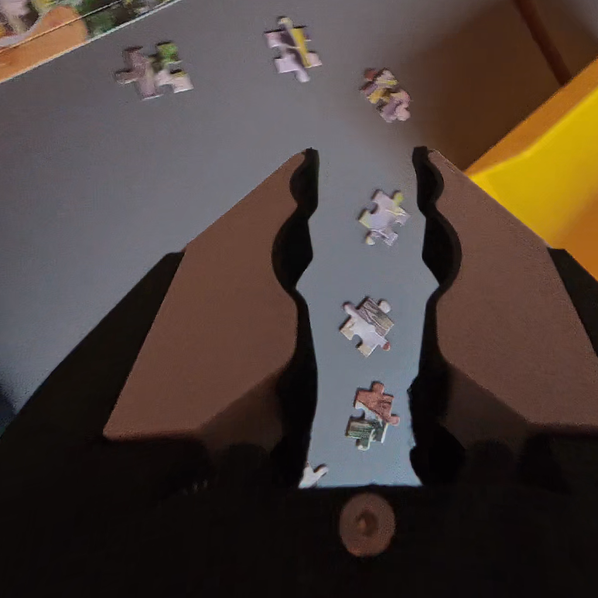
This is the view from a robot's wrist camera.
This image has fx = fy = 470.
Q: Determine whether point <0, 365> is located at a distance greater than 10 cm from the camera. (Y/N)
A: Y
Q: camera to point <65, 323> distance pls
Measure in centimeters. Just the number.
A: 31.8
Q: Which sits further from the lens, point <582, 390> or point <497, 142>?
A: point <497, 142>
